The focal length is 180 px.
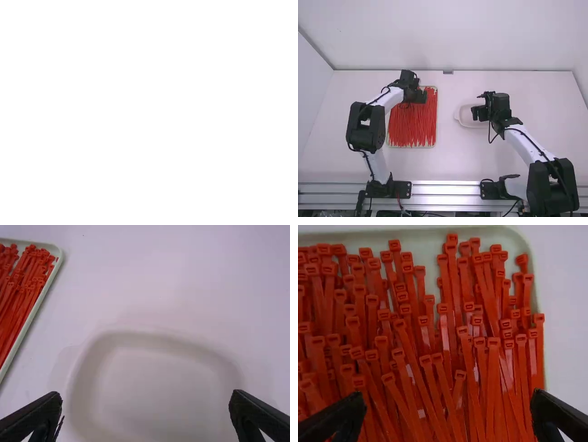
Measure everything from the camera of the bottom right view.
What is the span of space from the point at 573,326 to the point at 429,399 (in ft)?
0.523

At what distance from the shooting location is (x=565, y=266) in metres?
0.176

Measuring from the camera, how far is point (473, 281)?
0.154 meters

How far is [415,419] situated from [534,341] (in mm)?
119

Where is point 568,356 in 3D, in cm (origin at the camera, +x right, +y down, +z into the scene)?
(12.3, 2.1, 17.7)

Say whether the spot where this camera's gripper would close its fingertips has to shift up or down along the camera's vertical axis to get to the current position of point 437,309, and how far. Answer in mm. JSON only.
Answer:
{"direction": "up", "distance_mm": 56}

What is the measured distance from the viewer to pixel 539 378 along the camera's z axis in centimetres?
15.8

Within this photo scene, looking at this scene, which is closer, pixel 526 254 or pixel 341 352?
pixel 341 352

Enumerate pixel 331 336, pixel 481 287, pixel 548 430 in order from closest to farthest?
1. pixel 548 430
2. pixel 331 336
3. pixel 481 287

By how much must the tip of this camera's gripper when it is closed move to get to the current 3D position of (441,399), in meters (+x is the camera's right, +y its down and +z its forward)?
(-0.005, 0.018, 0.052)

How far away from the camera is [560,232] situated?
17.5cm

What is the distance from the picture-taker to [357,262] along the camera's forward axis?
0.138 m

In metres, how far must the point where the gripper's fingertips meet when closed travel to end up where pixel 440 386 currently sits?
0.051

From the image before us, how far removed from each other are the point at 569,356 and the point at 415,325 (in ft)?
0.513

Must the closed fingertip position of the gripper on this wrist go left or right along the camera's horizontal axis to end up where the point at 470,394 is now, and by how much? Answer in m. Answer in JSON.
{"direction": "right", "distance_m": 0.019}

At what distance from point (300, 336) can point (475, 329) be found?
13.1 centimetres

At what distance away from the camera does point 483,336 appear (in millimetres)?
152

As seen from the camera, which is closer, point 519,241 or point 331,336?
point 331,336

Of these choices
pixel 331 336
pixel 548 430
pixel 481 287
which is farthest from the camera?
pixel 481 287

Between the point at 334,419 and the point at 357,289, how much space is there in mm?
98

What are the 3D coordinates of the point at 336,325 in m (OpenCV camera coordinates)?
(-0.084, -0.007, 0.133)

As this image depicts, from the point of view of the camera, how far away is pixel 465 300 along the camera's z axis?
0.149 meters

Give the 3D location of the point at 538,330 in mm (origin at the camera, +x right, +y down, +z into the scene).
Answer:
(79, -4, 152)

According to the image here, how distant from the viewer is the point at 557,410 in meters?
0.071

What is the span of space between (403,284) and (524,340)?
0.366 feet

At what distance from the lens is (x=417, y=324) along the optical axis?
0.142 meters

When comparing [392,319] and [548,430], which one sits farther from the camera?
[392,319]
